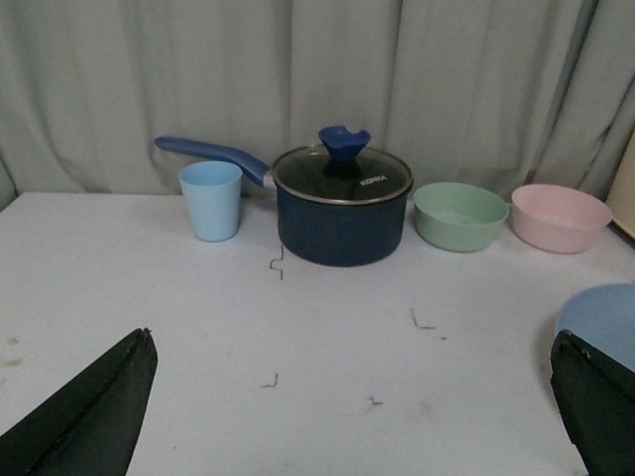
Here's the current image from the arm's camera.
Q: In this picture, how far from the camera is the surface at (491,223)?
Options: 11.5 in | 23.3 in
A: 23.3 in
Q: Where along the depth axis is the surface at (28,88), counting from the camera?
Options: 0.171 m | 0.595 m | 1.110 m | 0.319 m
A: 0.595 m
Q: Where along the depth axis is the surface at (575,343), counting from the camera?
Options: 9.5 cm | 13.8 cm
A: 9.5 cm
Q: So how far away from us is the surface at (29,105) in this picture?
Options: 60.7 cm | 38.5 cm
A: 60.7 cm
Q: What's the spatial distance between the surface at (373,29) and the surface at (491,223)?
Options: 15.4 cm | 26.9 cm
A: 26.9 cm
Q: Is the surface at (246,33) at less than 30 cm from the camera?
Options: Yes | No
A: No
